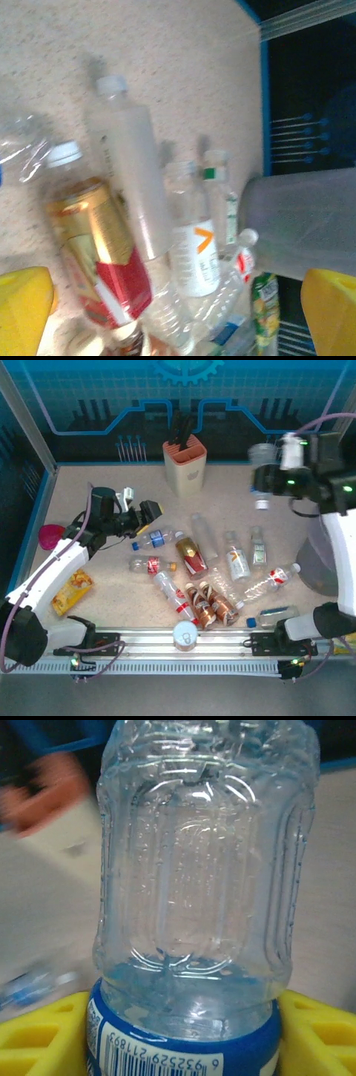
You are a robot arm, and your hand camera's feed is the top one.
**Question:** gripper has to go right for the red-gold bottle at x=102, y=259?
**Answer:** No.

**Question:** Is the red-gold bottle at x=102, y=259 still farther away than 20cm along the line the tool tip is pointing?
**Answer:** No.

